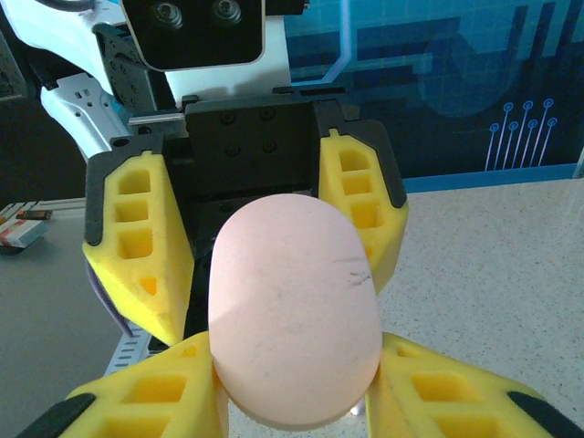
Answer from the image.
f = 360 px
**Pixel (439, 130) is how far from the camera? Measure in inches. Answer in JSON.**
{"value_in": 28.2}

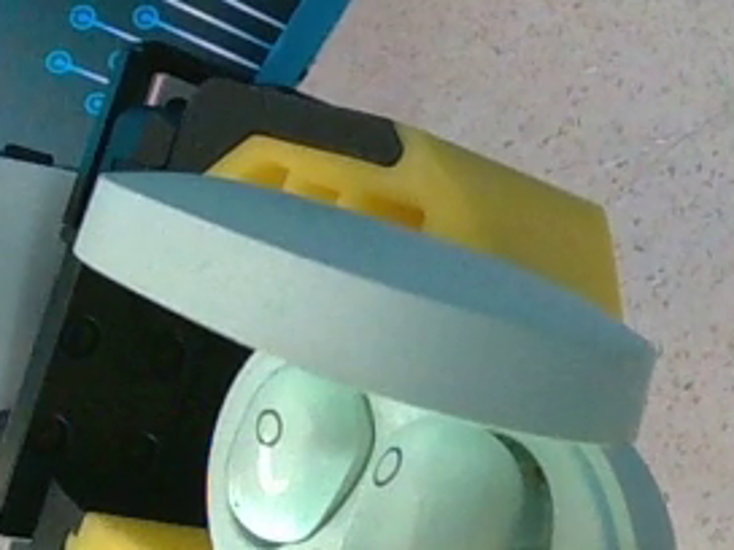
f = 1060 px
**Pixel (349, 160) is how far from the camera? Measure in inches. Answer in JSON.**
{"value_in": 5.3}

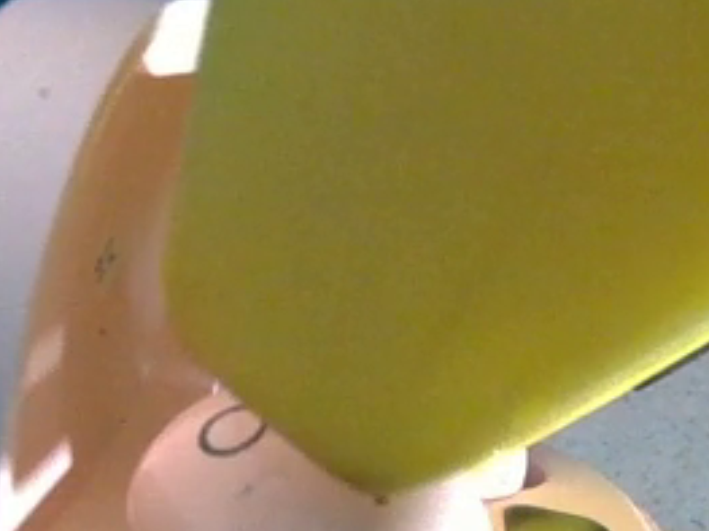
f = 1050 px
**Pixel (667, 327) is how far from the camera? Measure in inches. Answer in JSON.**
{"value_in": 1.5}

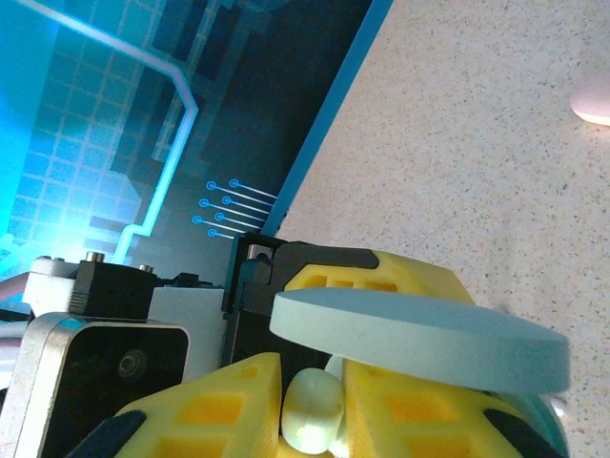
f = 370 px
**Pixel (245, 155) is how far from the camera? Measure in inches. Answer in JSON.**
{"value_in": 27.3}

